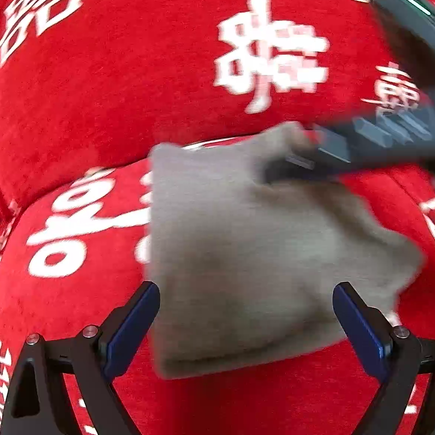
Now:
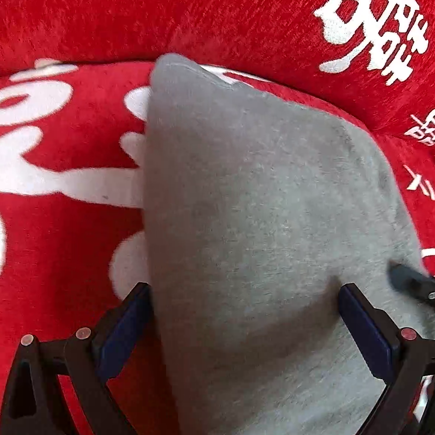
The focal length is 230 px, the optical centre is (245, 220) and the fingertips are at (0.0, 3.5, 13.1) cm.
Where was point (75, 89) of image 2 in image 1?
[115, 181]
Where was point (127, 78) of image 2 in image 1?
[143, 167]
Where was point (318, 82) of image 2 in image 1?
[260, 121]
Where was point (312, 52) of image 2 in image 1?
[236, 106]
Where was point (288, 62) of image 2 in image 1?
[228, 120]
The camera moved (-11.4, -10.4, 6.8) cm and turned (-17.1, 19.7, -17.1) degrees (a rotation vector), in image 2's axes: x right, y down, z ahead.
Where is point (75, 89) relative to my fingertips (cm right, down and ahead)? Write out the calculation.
In image 1: (115, 181)
Lens distortion: too large to triangulate
Depth by eye: about 13.7 cm
Right of the camera: about -15.2 cm
Down from the camera: about -11.6 cm
From the fingertips = (right, down, depth) - fingertips = (-15.2, -11.6, 13.7) - (0.0, 3.5, 13.1) = (-15.2, -15.1, 0.6) cm
If I closed now, would that point be between the fingertips? no
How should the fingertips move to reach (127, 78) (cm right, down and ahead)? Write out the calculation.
In image 1: (143, 167)
Lens distortion: too large to triangulate
Depth by eye: about 16.1 cm
Right of the camera: about -10.8 cm
Down from the camera: about -13.0 cm
From the fingertips = (right, down, depth) - fingertips = (-10.8, -13.0, 16.1) - (0.0, 3.5, 13.1) = (-10.8, -16.5, 3.0) cm
If I closed now, would that point be between the fingertips? no
